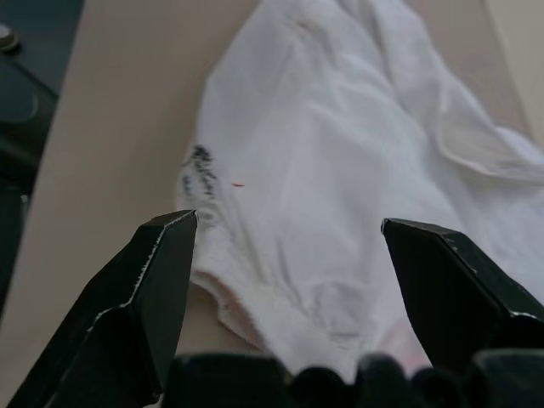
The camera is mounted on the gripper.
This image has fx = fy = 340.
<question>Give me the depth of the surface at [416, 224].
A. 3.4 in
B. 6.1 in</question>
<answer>A.</answer>
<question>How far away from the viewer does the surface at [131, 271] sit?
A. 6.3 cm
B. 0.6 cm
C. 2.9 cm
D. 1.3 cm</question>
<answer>A.</answer>
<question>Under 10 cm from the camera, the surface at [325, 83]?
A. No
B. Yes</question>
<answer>A.</answer>
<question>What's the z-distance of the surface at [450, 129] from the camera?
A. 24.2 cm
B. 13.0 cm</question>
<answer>A.</answer>
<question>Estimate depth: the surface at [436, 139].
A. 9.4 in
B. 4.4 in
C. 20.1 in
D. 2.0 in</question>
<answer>A.</answer>
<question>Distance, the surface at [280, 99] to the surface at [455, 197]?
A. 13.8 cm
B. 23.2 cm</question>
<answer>A.</answer>
